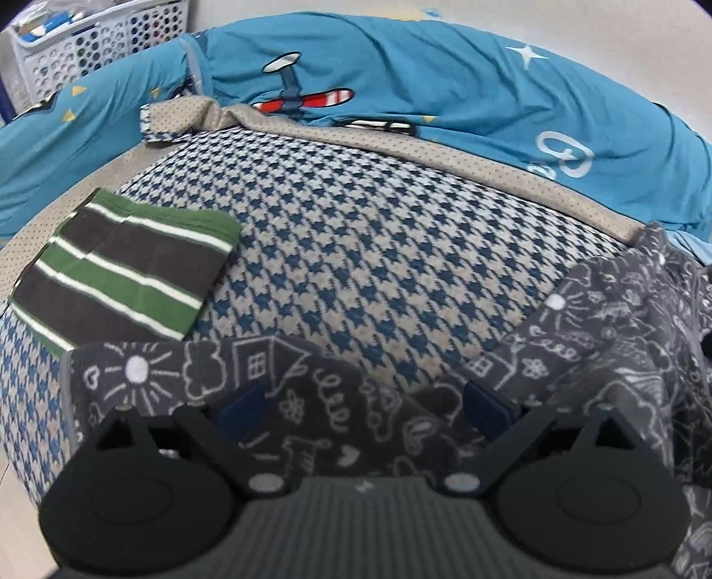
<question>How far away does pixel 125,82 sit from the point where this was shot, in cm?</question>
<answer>Roughly 29.4 cm.</answer>
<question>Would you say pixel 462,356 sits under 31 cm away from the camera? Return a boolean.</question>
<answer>True</answer>
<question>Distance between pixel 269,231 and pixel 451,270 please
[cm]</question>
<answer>Roughly 16.0 cm.</answer>
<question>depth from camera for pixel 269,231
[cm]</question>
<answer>Roughly 28.2 cm.</answer>
